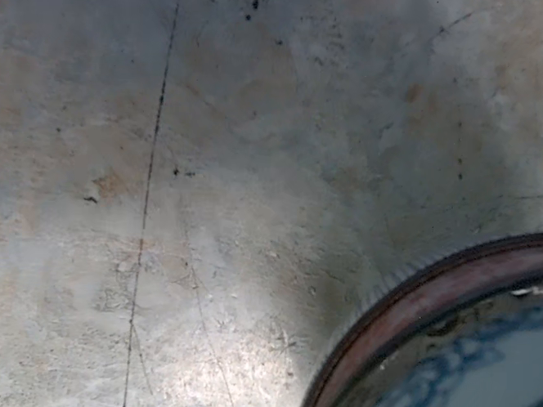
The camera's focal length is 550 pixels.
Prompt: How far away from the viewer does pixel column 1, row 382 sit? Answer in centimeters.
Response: 17.8

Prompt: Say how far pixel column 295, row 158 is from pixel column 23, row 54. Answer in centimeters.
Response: 8.0

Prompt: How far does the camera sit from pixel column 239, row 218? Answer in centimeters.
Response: 17.1

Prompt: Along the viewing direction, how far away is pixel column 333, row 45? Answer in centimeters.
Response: 16.3

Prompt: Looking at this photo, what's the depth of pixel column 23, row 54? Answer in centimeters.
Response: 16.2

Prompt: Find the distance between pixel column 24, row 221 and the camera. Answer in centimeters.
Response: 16.9

